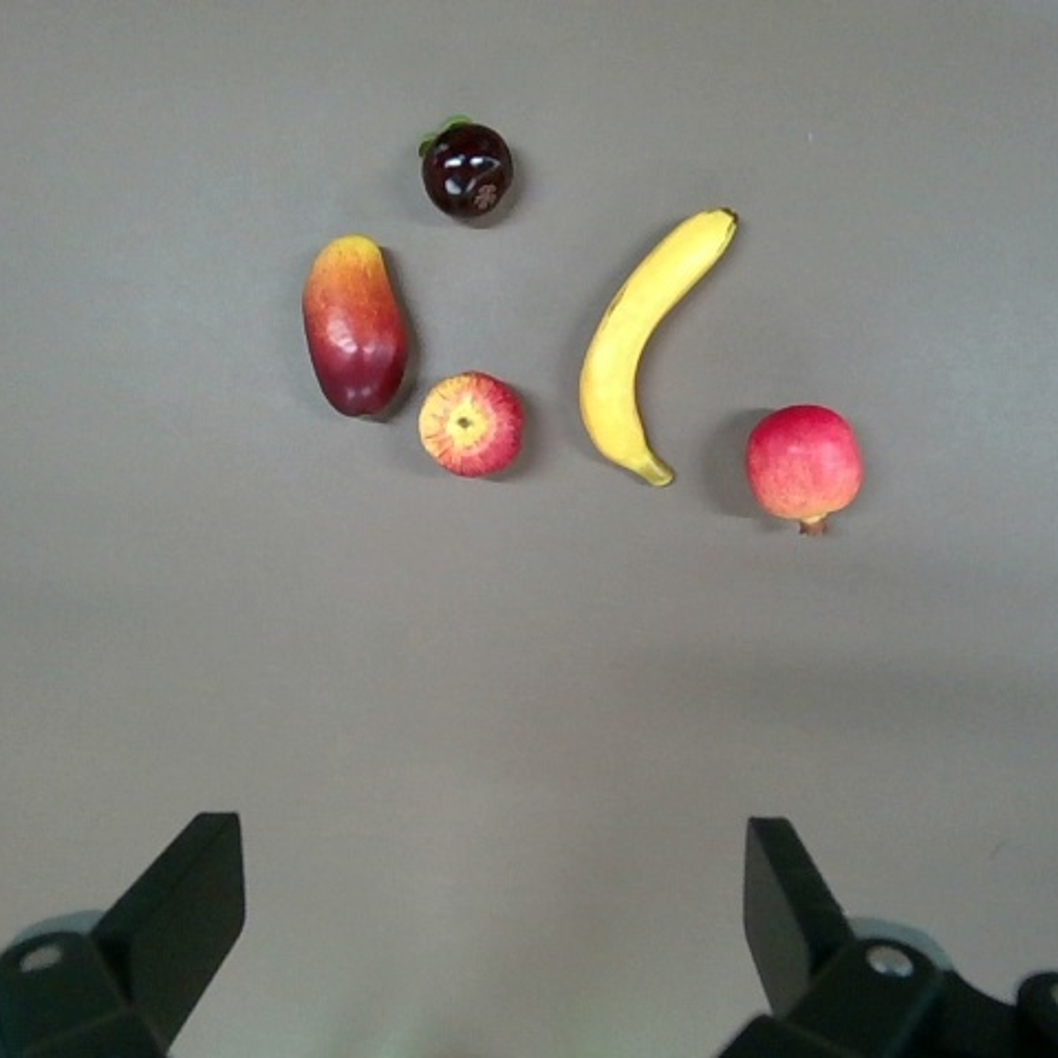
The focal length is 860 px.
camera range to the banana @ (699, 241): 22 in
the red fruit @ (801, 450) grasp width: 3 in
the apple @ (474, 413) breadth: 3 in
